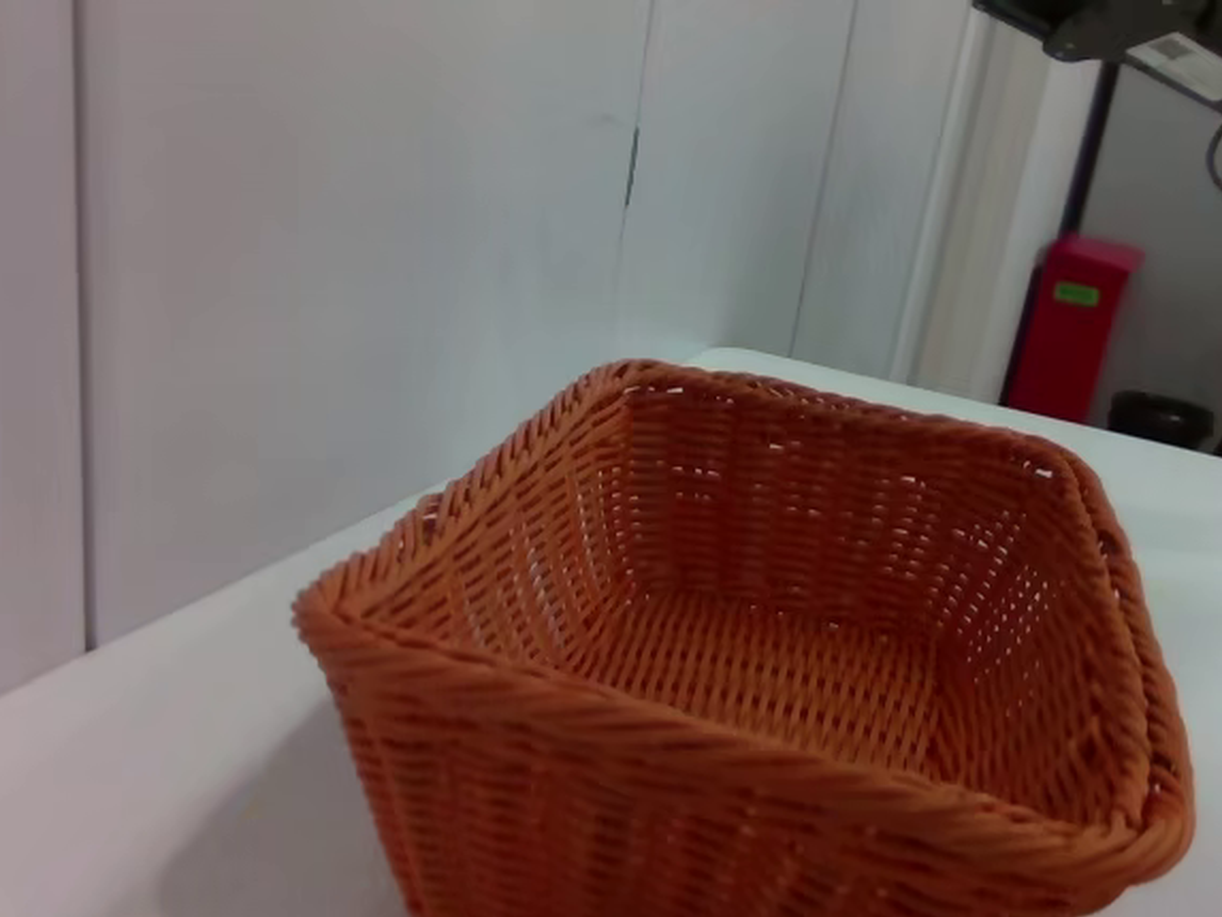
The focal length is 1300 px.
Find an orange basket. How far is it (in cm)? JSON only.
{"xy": [756, 704], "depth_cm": 45.2}
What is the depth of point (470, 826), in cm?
29.4
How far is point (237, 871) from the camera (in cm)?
35.1
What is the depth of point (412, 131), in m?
0.521
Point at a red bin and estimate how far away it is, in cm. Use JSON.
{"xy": [1071, 323], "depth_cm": 255.8}
